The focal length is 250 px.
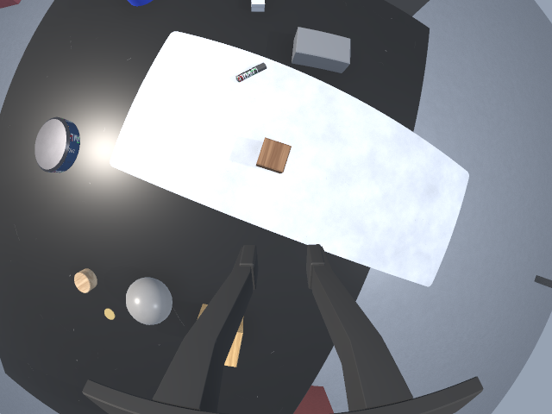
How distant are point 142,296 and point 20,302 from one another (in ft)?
1.251

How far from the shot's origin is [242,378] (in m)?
0.356

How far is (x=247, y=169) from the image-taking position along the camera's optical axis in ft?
1.066

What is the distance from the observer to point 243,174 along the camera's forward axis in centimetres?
32.5

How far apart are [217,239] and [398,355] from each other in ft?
5.652

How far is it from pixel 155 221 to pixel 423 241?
16.54 inches

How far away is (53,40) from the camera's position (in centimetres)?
26.1

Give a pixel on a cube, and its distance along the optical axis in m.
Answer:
(273,155), 0.293 m

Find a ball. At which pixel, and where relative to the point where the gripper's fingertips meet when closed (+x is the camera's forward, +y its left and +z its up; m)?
[148, 301], offset (0.141, 0.161, -0.091)

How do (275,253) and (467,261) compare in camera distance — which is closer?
(275,253)

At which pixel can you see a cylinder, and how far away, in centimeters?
(85, 280), 29.1 centimeters

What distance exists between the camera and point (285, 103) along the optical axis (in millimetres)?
322

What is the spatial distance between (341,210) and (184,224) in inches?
8.67

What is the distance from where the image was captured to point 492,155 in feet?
4.392

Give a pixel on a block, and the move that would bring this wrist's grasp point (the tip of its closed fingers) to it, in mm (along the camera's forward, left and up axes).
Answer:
[321, 50], offset (159, -58, 237)

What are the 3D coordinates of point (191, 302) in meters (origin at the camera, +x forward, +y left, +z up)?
(0.335, 0.124, -0.140)

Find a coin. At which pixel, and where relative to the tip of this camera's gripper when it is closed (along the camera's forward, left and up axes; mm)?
[109,314], offset (193, 276, -150)

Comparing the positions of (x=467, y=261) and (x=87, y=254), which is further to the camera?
(x=467, y=261)

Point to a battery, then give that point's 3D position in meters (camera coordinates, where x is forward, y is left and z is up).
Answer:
(251, 72), at (0.304, 0.033, 0.182)

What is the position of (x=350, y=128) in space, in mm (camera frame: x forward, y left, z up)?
(335, -107, 112)

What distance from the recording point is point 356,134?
337mm

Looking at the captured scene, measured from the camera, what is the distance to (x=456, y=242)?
1349 millimetres
